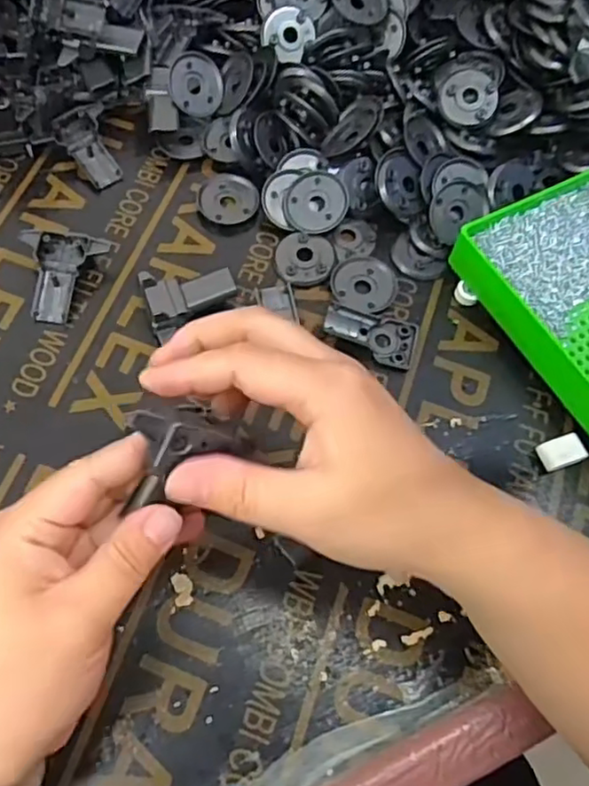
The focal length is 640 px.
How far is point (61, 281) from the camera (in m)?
0.404
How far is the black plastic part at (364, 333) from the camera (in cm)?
40.7
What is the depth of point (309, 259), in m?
0.429
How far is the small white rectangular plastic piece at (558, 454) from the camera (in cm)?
37.7
